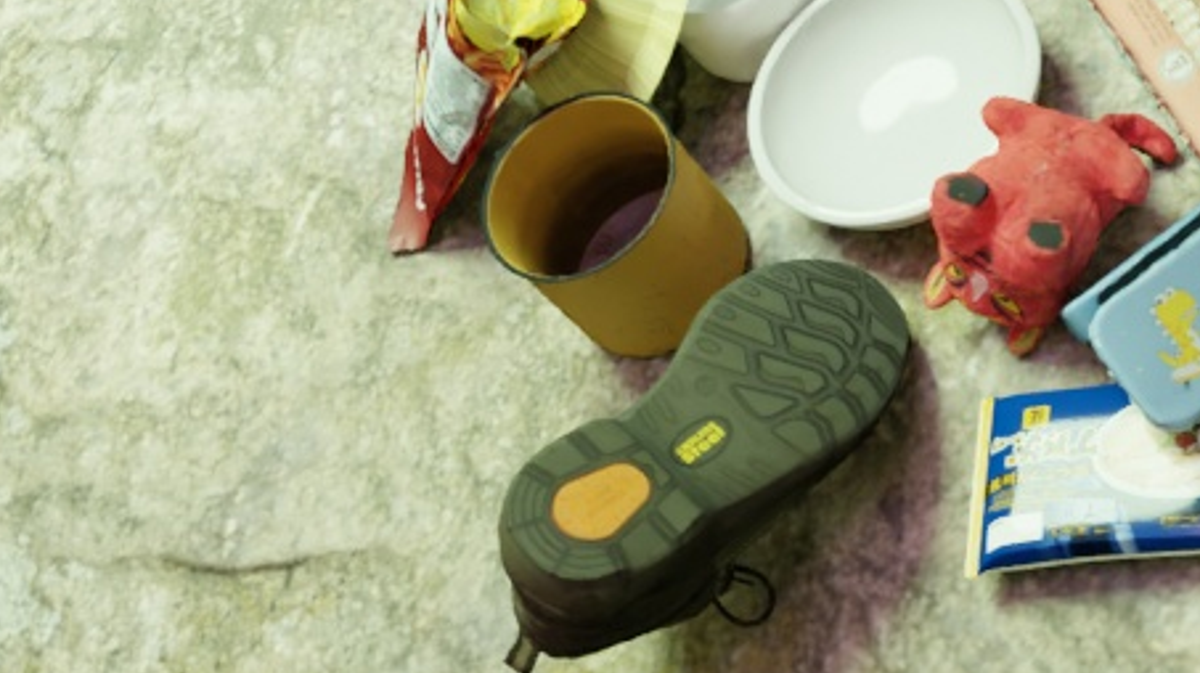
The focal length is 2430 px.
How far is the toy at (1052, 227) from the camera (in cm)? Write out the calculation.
Edges: (1130, 113), (976, 315)
True span ~ 11.5 cm
Span in the image = sqrt((1130 - 976)**2 + (315 - 113)**2) = 254 px
Distance = focal length * true span / span in the image = 2430 * 11.5 / 254 = 110.0 cm
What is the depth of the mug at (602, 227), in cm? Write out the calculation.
Edges: (521, 131), (706, 303)
True span ~ 12.2 cm
Span in the image = sqrt((706 - 521)**2 + (303 - 131)**2) = 253 px
Distance = focal length * true span / span in the image = 2430 * 12.2 / 253 = 117.2 cm
